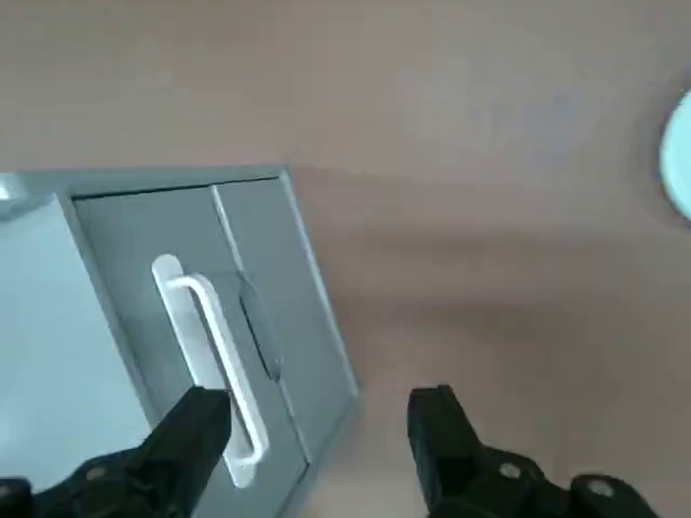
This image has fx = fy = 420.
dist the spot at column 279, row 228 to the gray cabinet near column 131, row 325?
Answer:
about 241 millimeters
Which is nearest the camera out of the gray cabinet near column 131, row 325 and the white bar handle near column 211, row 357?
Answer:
the gray cabinet
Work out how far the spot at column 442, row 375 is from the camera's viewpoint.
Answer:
about 553 millimeters
